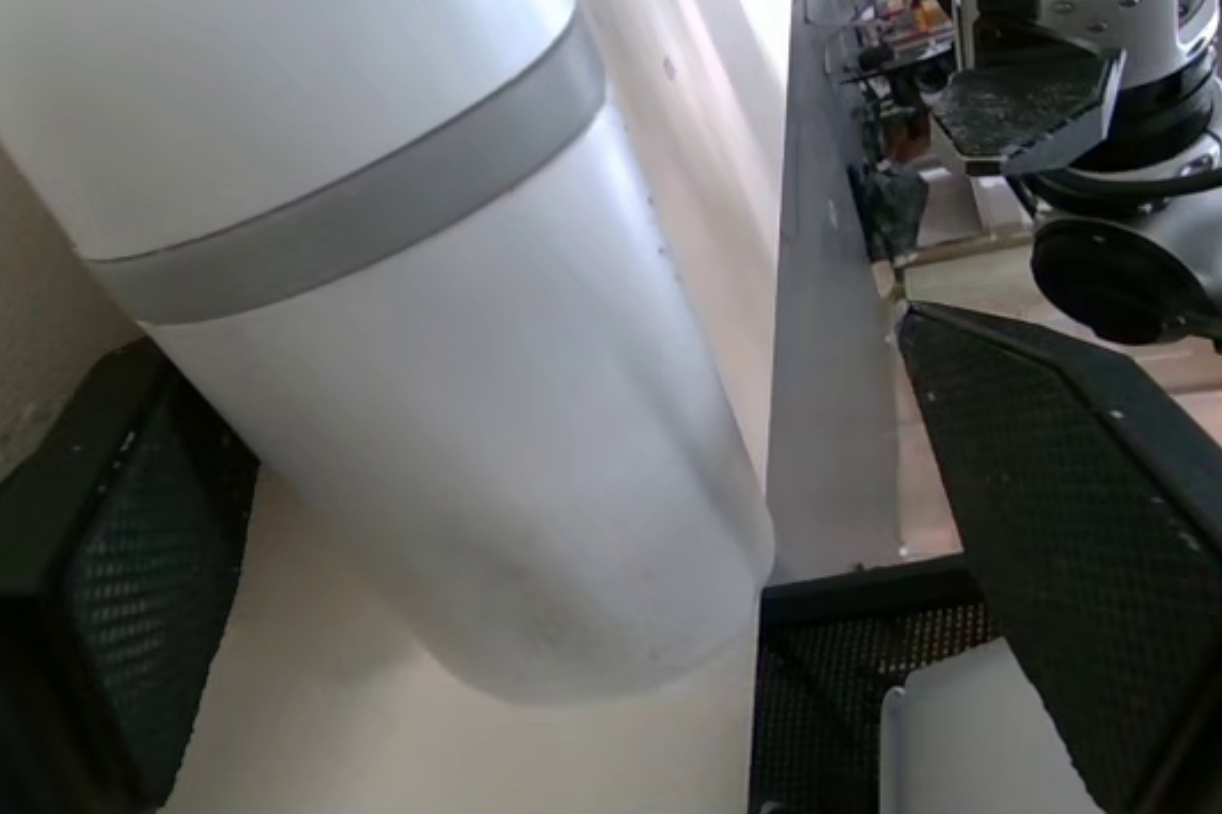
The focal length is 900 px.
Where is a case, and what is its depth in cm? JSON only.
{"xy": [349, 196], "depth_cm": 6.5}
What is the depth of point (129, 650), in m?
0.065
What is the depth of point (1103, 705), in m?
0.069
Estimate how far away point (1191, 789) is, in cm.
6.2
